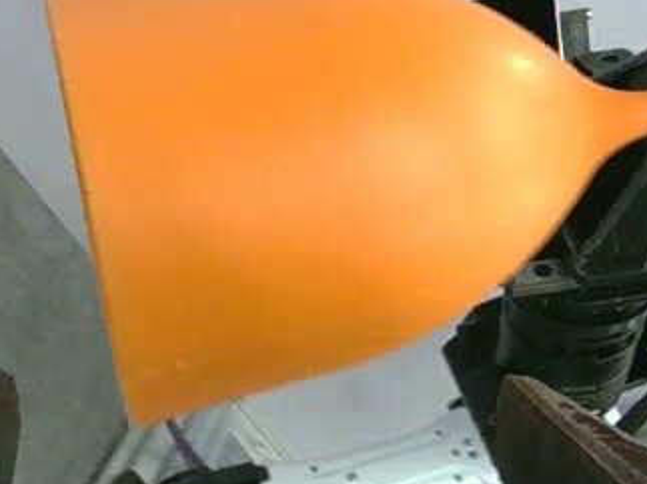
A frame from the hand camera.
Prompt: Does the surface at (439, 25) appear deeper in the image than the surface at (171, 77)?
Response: Yes

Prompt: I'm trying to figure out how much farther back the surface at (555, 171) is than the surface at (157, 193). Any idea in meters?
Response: About 0.038 m

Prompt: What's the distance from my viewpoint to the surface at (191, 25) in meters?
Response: About 0.139 m

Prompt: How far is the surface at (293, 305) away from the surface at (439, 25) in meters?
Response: About 0.057 m

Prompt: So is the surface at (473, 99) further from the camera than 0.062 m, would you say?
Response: Yes

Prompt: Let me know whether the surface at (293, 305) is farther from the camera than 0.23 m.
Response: No

